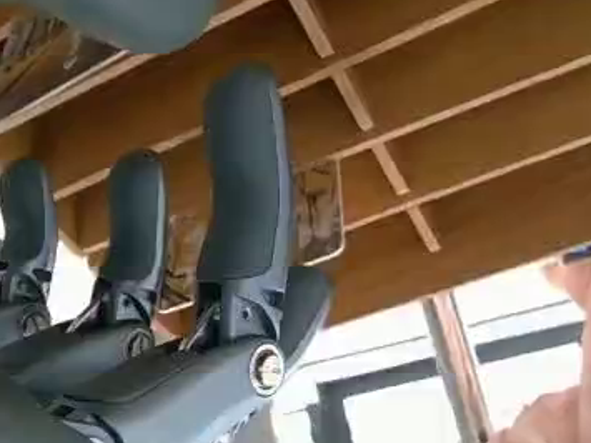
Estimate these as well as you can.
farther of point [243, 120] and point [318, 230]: Point [318, 230].
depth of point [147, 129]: 211 millimetres.
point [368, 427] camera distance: 3434 millimetres.
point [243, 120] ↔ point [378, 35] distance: 62 millimetres.
